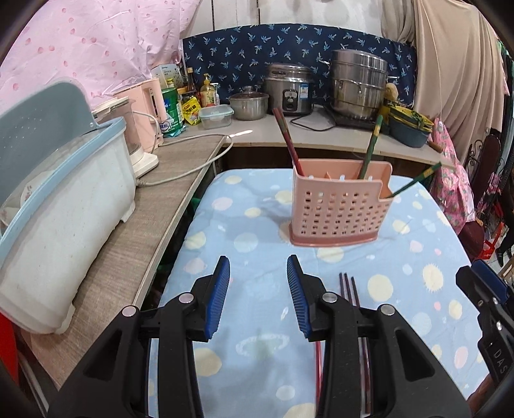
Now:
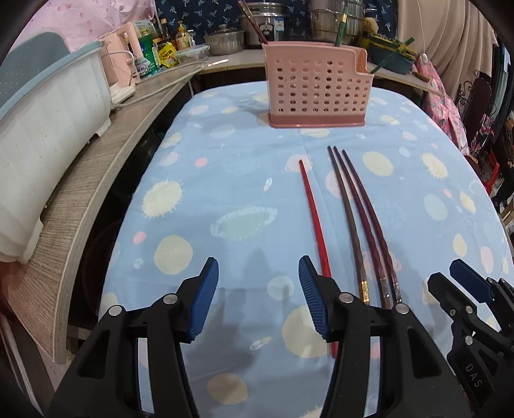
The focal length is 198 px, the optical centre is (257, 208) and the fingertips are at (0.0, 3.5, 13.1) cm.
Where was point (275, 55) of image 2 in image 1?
[306, 187]
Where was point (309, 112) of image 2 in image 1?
[328, 235]
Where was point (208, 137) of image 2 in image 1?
[232, 247]
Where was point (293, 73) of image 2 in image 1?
[320, 204]
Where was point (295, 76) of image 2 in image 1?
[321, 207]
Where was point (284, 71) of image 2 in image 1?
[312, 202]
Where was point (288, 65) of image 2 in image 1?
[316, 197]
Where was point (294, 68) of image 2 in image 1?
[322, 200]
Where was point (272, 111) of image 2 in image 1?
[295, 230]
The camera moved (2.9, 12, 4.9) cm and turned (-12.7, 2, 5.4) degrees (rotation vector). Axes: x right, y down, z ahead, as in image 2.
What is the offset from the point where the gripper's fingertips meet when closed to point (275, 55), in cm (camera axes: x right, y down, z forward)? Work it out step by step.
Match in image 1: (306, 187)
Lens distortion: too large to triangulate
Depth by eye ~ 21.8 cm
Right of the camera ~ 2.6 cm
Down from the camera ~ -21.6 cm
Offset = (right, down, depth) - fingertips = (2.6, -21.6, 21.8) - (0.0, 3.5, 13.1) = (2.6, -25.1, 8.7) cm
Between the fingers? no
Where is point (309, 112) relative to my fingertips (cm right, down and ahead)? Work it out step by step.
Match in image 1: (328, 235)
Lens distortion: too large to triangulate
Depth by eye ~ 29.3 cm
Right of the camera ~ 8.7 cm
Down from the camera ~ -15.9 cm
Offset = (right, down, depth) - fingertips = (8.7, -15.9, 29.3) - (0.0, 3.5, 13.1) = (8.7, -19.4, 16.2) cm
Between the fingers? no
